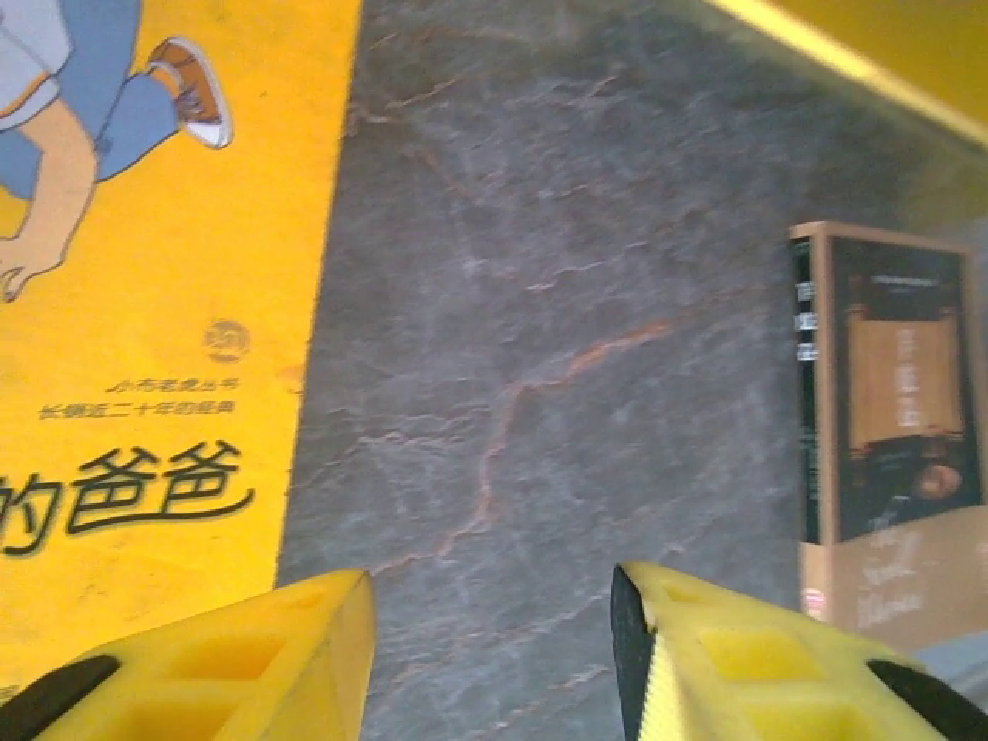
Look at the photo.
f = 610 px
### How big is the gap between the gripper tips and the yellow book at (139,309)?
93 mm

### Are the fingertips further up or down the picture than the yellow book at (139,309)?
down

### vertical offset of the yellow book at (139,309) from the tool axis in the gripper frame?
up: 29 mm

